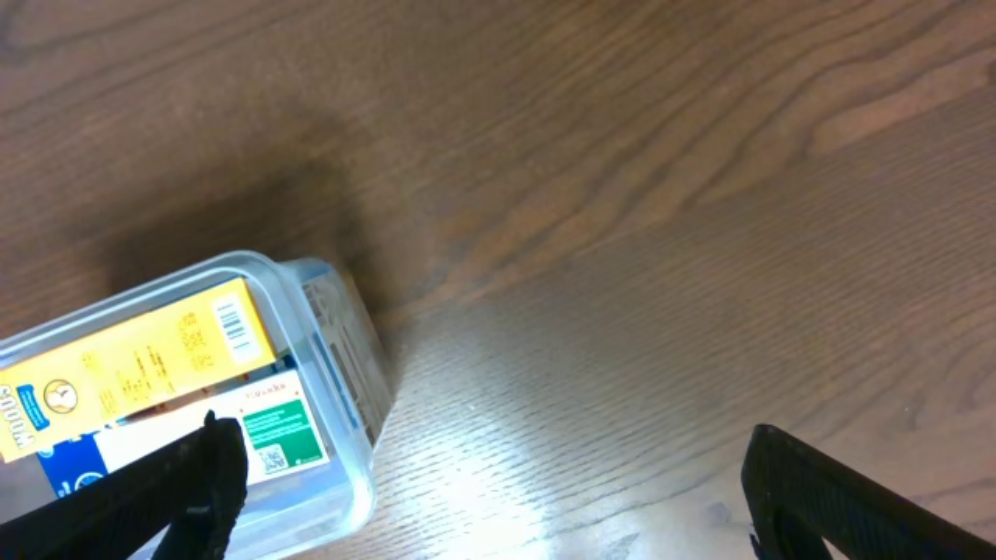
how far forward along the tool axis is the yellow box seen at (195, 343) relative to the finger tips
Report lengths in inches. 4.5 inches.
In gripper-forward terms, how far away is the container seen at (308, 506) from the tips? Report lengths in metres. 0.113 metres.
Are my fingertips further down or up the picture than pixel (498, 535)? Up.
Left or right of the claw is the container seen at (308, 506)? Left.
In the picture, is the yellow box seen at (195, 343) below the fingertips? No.
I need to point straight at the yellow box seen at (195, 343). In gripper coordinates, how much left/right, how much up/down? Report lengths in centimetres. 13.1 centimetres left, 4.6 centimetres down.
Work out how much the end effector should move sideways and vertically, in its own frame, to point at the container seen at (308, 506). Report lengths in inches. 3.8 inches left, 5.6 inches down.
